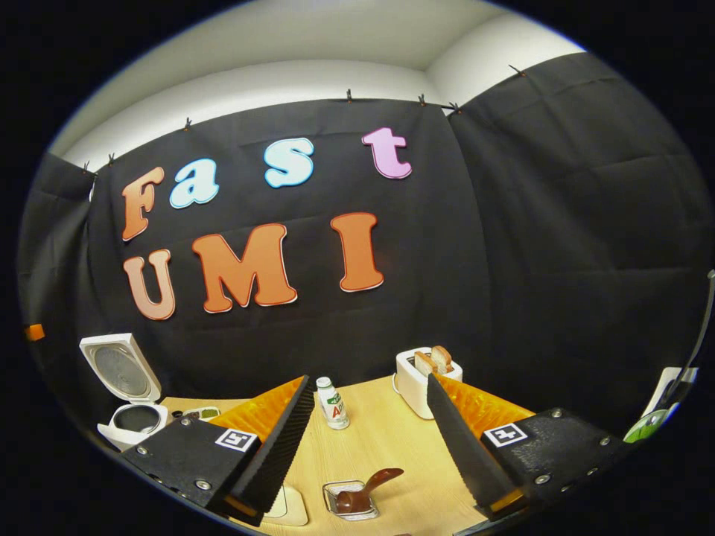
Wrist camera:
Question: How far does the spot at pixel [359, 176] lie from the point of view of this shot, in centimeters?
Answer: around 83 centimeters

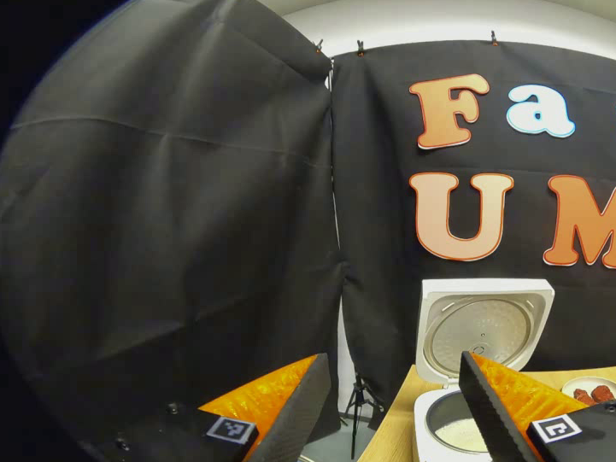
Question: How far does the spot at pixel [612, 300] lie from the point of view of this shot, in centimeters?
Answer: around 40 centimeters

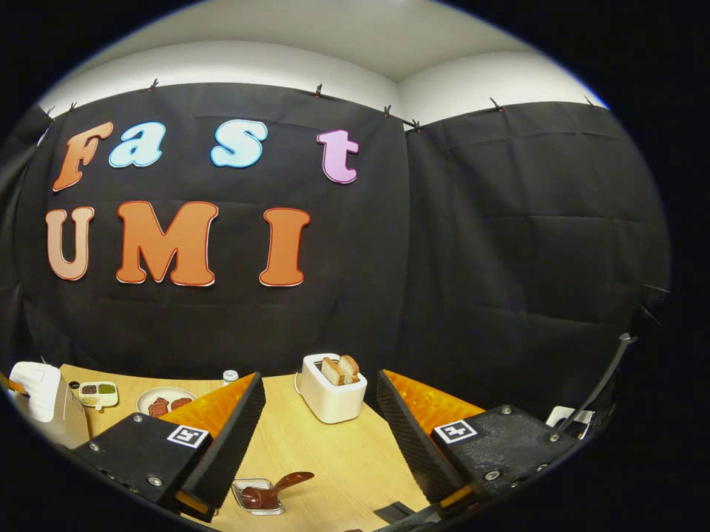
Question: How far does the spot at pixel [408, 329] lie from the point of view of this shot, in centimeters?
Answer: around 101 centimeters

